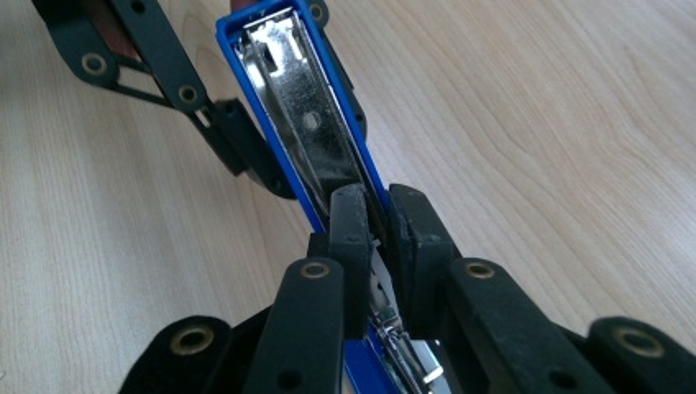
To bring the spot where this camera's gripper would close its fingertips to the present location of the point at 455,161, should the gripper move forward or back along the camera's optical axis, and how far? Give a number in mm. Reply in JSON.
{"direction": "forward", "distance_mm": 67}

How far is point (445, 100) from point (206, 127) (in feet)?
0.430

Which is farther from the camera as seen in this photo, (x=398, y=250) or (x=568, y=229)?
(x=568, y=229)

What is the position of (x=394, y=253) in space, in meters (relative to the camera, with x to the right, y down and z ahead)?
(0.012, 0.014, 0.088)

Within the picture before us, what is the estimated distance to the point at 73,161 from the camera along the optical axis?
0.180 meters

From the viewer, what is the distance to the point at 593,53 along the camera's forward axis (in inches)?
8.15

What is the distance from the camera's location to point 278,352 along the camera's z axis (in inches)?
1.98

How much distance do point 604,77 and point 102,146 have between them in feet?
0.904

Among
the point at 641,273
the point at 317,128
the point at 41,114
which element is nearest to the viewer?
the point at 317,128

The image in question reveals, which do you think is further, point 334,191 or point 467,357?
point 334,191

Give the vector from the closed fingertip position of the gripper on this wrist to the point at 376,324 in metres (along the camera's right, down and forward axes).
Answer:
(-0.001, 0.028, -0.016)

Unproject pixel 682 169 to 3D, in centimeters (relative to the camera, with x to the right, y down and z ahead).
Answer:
(16.9, -1.3, 17.9)

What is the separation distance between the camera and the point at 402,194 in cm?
9.3

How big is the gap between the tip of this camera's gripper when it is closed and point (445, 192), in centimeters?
7.3

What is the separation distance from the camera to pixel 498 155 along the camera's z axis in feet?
0.595

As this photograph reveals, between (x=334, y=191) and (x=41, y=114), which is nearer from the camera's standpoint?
(x=334, y=191)

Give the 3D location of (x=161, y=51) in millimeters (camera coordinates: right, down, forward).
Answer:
(-51, -40, 98)

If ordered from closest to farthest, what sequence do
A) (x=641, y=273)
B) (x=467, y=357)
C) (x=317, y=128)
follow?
1. (x=467, y=357)
2. (x=317, y=128)
3. (x=641, y=273)

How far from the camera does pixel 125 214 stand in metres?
0.169

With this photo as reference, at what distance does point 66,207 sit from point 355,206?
0.161 metres

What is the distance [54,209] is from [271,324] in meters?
0.173

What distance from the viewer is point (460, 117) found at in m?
0.190

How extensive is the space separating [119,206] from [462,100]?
18.3 centimetres

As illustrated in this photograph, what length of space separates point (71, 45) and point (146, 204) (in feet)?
0.310

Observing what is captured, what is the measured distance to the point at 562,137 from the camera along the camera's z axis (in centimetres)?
18.5

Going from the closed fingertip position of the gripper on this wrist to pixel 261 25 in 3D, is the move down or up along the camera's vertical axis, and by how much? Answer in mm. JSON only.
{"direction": "up", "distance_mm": 47}

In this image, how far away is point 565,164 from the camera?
0.179m
